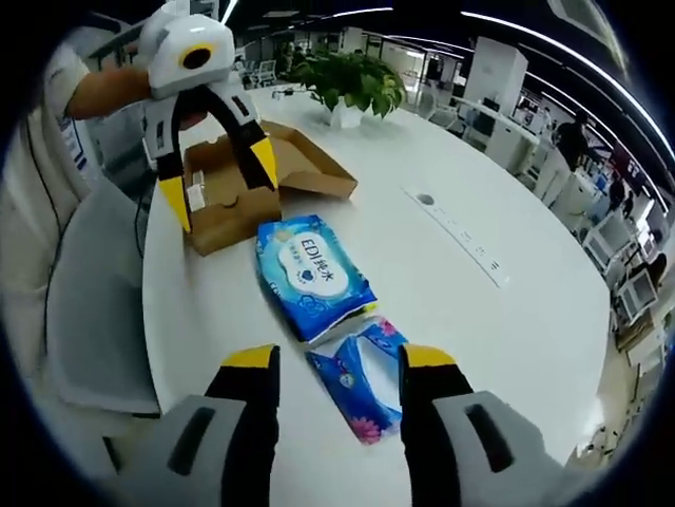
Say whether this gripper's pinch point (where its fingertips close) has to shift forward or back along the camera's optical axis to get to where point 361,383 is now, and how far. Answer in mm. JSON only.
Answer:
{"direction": "forward", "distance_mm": 52}

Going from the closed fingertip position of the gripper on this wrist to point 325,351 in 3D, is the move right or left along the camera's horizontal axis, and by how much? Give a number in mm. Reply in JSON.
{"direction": "left", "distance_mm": 26}

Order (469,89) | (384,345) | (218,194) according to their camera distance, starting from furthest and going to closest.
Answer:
1. (469,89)
2. (218,194)
3. (384,345)

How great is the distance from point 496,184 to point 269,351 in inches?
30.92

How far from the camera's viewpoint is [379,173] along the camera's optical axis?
51.7 centimetres

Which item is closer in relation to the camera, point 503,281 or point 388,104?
point 503,281

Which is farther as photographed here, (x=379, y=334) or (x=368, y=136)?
(x=368, y=136)

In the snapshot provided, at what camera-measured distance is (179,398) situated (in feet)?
0.59

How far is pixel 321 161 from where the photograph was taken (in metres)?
0.47

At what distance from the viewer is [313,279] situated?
0.881ft

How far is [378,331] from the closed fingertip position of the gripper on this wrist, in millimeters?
108

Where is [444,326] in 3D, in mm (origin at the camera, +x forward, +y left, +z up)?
(281, -152, -111)

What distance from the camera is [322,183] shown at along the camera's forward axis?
0.35m

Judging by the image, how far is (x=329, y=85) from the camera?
0.55 metres

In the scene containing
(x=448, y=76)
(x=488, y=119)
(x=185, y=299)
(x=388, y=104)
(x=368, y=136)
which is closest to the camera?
(x=185, y=299)

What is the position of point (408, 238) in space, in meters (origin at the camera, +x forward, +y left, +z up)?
(0.385, -0.125, 0.021)

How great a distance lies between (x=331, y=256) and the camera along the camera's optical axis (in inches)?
11.74

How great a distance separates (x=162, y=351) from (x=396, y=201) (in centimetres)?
50.2

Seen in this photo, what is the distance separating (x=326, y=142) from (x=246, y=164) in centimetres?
49.7

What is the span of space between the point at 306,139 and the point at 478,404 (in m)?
0.58

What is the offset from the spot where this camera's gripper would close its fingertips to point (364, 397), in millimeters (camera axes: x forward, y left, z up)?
(44, -12, -81)

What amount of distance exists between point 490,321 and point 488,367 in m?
0.08

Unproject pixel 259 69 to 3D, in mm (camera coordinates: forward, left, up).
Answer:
(3587, 1791, 4107)

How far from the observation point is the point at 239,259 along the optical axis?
1.078 feet

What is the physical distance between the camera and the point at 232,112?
0.15 meters

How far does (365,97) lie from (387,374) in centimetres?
70.2

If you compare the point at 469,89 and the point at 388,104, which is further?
the point at 469,89
